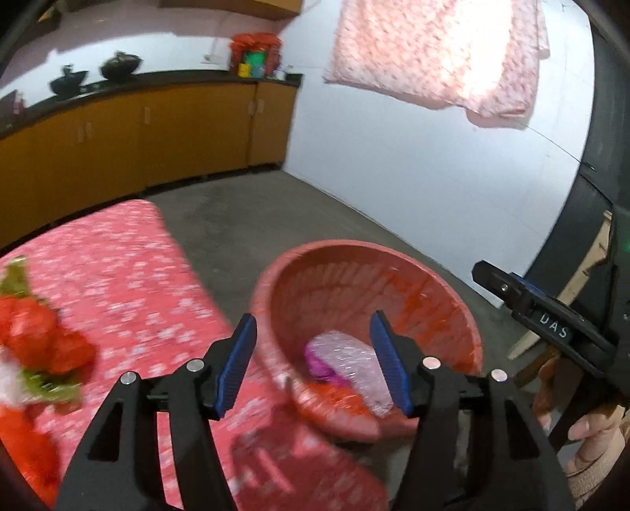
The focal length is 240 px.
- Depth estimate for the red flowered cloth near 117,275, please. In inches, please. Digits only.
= 8.2
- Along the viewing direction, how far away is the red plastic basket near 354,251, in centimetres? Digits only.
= 35.8
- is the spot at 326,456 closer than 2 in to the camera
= No.
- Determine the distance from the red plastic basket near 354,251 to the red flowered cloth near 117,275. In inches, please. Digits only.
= 12.6
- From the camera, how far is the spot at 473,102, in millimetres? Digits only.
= 798
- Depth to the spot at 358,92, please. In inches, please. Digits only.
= 49.1
